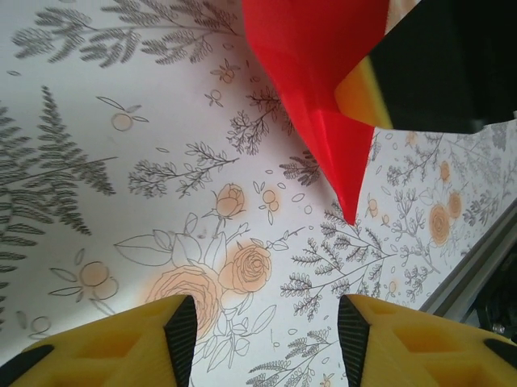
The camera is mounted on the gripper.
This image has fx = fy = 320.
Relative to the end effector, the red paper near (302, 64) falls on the right.
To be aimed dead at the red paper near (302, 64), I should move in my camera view up.
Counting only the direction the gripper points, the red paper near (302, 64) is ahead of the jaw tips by 9 cm.
